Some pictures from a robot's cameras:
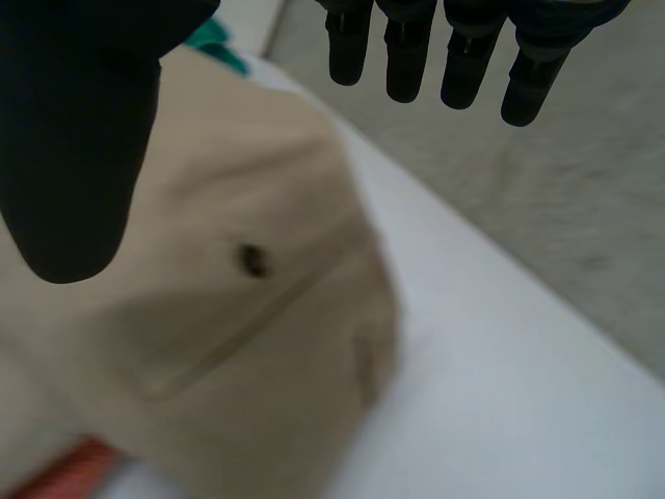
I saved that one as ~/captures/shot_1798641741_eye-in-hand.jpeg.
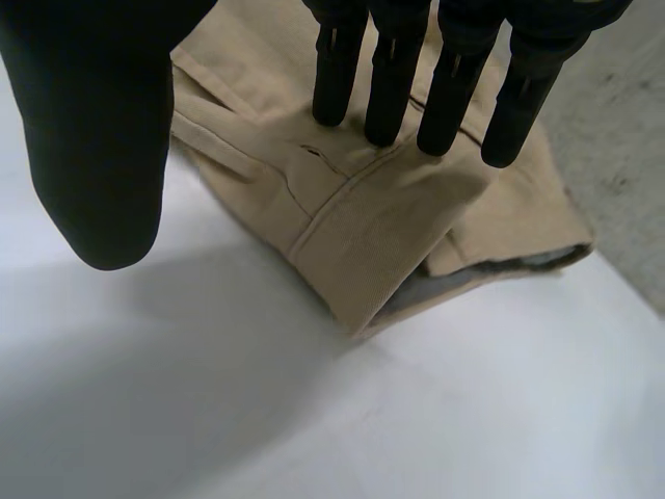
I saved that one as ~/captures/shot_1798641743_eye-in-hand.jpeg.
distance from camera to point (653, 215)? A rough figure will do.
0.52 meters

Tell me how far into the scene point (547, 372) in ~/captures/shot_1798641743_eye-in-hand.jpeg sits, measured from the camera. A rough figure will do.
0.30 meters

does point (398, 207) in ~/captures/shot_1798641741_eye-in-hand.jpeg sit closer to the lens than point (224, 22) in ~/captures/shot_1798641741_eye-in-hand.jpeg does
Yes

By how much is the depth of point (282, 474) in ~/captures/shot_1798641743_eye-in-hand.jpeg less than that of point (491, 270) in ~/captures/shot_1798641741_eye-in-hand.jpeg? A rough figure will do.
0.41 meters

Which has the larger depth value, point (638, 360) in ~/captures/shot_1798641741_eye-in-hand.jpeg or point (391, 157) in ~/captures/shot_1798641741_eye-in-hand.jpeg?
Point (391, 157) in ~/captures/shot_1798641741_eye-in-hand.jpeg

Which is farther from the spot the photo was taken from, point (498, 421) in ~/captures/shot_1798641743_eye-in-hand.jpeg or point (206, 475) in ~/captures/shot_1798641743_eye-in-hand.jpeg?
Point (498, 421) in ~/captures/shot_1798641743_eye-in-hand.jpeg

